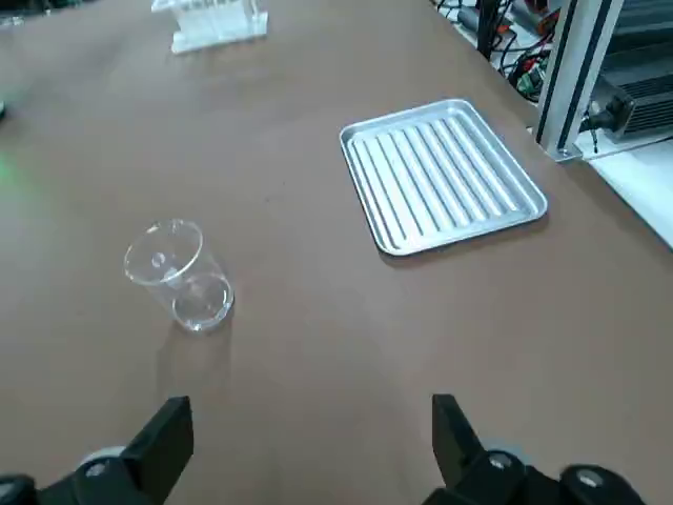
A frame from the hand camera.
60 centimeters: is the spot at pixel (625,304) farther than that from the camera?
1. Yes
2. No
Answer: 2
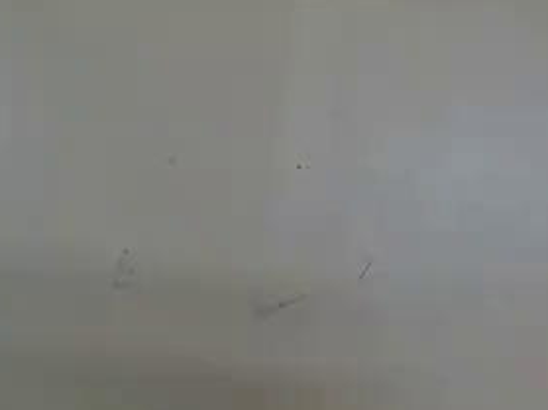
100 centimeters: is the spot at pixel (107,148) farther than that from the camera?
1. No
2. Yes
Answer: 1
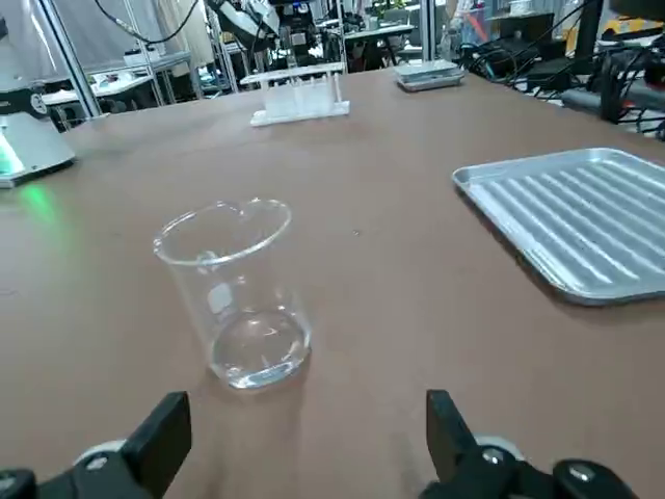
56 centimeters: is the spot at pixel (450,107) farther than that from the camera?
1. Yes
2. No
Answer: 1
